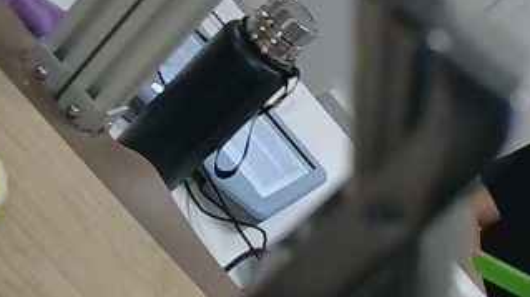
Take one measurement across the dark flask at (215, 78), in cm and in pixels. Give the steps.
Physical size ≈ 6.8 cm
Opposite edges: (195, 58), (253, 116)
Size in the image = √((253 − 195)² + (116 − 58)²) = 82 px
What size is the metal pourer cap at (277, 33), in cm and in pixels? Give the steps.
Physical size ≈ 5.1 cm
Opposite edges: (260, 51), (303, 7)
Size in the image = √((303 − 260)² + (51 − 7)²) = 62 px
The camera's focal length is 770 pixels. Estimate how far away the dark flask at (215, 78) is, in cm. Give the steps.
Distance = focal length × physical size ÷ size in the image = 770 × 6.8 ÷ 82 = 63.9 cm
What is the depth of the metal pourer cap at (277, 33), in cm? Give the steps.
Distance = focal length × physical size ÷ size in the image = 770 × 5.1 ÷ 62 = 63.3 cm
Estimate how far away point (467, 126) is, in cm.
11.5
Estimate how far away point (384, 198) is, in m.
0.125
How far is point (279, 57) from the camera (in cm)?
63.3
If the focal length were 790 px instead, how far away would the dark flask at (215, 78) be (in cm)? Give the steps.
Distance = focal length × physical size ÷ size in the image = 790 × 6.8 ÷ 82 = 65.5 cm
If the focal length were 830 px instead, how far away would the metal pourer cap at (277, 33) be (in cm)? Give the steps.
Distance = focal length × physical size ÷ size in the image = 830 × 5.1 ÷ 62 = 68.3 cm
